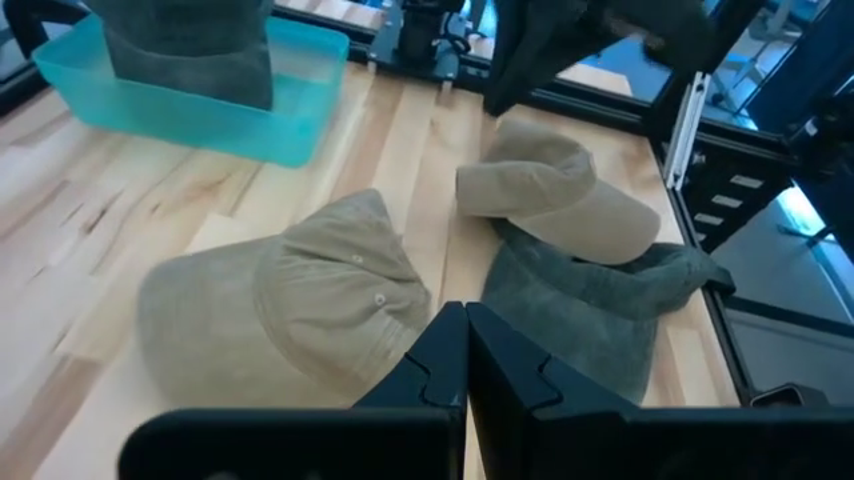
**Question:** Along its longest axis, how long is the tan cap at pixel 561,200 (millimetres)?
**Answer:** About 187 millimetres

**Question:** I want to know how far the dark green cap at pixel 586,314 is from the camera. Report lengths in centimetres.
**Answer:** About 35.1 centimetres

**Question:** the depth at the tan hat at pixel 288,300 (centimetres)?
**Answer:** About 29.2 centimetres

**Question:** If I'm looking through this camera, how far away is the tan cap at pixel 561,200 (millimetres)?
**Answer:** About 400 millimetres

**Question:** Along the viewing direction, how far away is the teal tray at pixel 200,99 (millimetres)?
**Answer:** About 391 millimetres

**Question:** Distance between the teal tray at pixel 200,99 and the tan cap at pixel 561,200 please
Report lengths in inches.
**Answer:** About 13.5 inches

